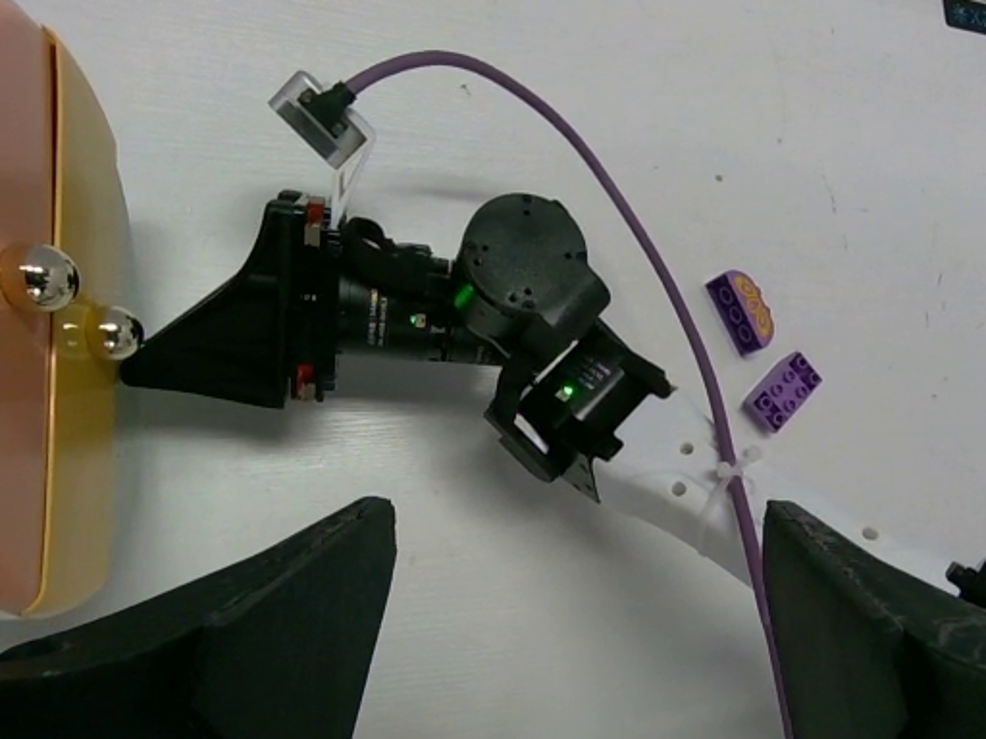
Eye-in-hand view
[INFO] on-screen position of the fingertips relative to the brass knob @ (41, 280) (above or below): Below.
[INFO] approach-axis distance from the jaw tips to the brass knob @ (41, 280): 10.6 centimeters.
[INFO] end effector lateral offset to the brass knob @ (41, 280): 17.5 centimeters left.
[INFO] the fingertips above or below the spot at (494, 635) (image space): Above.
